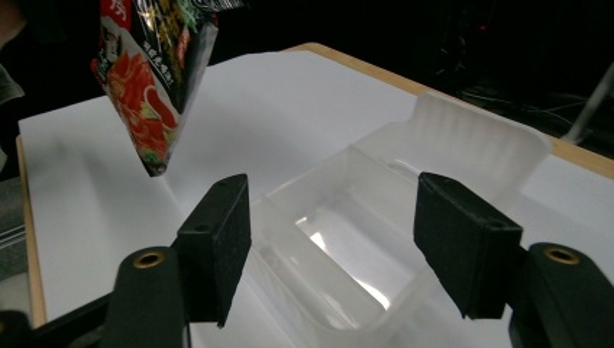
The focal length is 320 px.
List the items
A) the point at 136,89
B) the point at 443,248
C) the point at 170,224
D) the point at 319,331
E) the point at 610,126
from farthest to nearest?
the point at 610,126, the point at 170,224, the point at 136,89, the point at 319,331, the point at 443,248

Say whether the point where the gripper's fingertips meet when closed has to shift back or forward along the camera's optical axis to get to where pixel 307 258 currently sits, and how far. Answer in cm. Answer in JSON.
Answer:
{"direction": "forward", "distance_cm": 13.3}

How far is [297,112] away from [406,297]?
349mm

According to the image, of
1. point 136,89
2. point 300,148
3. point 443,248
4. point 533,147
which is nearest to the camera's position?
point 443,248

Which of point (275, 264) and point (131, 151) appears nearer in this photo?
point (275, 264)

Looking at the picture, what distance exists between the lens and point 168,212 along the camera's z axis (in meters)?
0.323

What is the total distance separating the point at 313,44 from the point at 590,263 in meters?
0.692

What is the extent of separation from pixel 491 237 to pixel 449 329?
20.0 cm

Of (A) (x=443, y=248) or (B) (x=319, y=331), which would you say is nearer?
(A) (x=443, y=248)

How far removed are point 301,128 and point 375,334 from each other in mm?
319

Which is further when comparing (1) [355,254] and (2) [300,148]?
(2) [300,148]

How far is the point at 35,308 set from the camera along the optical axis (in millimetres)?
250

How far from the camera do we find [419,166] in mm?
351

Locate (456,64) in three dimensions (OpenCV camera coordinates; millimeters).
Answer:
(844, -612, 1757)

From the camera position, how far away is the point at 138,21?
0.855ft

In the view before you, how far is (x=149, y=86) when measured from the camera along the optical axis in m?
0.268

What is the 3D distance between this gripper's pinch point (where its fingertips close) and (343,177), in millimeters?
205

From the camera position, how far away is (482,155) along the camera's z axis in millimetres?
290

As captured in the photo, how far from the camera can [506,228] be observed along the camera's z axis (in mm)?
67

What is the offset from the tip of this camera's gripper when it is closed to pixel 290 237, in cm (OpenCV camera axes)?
(-2.1, 4.2, 13.1)

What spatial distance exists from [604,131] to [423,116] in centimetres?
179.1

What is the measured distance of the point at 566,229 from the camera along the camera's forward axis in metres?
0.292

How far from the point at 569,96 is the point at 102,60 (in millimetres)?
2185

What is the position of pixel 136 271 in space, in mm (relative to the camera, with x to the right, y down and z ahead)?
(-33, 19, 61)

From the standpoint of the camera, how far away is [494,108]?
170.3 cm

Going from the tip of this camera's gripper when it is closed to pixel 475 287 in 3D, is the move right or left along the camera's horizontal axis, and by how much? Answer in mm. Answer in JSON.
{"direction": "right", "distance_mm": 30}

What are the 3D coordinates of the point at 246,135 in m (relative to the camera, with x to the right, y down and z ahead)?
(-0.080, -0.051, 0.424)
